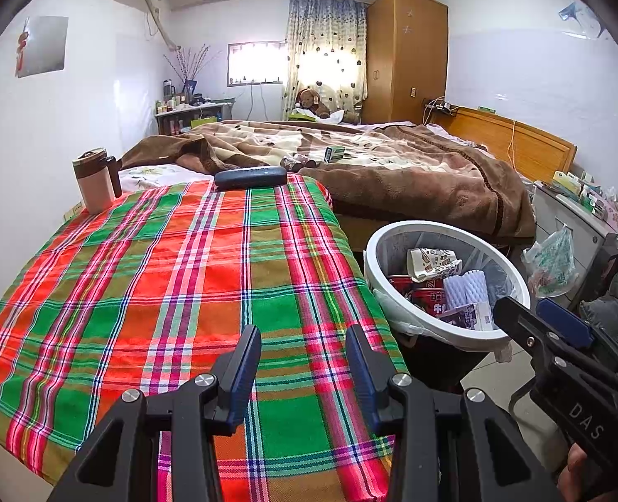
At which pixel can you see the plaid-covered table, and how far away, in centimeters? (163, 285), 24.6 cm
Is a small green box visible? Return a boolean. True
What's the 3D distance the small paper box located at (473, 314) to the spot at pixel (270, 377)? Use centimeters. 22.4 cm.
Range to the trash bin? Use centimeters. 38.1 cm.
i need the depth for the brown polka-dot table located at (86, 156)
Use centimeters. Not visible.
